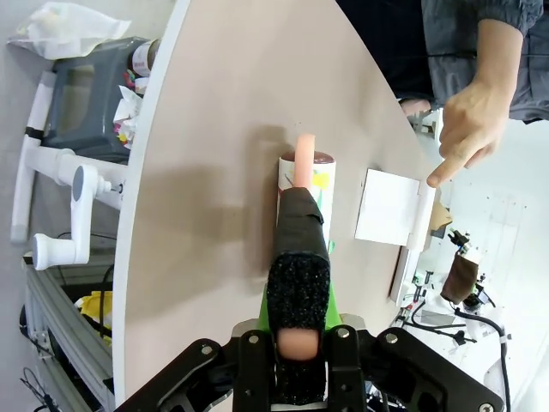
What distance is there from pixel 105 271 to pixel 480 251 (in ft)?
12.711

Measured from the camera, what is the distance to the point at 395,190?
0.436 meters

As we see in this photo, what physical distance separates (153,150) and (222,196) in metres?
0.062

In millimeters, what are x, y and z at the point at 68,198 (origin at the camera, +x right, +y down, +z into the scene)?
(-640, -70, 780)

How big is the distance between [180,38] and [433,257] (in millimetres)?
3754

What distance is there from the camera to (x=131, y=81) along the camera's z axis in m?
0.503

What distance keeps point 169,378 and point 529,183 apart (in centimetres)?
420.2

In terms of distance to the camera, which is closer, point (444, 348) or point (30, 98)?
point (30, 98)

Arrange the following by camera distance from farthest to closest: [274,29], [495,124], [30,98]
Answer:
[30,98], [495,124], [274,29]

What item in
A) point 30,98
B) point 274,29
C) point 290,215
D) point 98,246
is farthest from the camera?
point 98,246

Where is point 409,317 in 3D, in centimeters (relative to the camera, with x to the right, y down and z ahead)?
(110.3, 81.5, 240.8)

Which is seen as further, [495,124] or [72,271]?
[72,271]

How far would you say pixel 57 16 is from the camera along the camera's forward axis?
0.461m

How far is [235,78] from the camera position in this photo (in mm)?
181

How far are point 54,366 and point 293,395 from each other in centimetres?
86.6

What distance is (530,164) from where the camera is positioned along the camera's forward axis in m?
2.873

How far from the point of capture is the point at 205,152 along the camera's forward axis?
17.7cm

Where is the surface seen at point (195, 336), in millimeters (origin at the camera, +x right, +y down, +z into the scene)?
(-61, 82, 205)

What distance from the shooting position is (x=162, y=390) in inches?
3.16

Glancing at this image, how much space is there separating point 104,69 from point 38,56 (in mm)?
349

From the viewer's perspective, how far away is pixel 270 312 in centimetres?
10.2

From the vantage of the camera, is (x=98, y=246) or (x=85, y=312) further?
(x=98, y=246)

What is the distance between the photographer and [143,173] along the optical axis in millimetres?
145
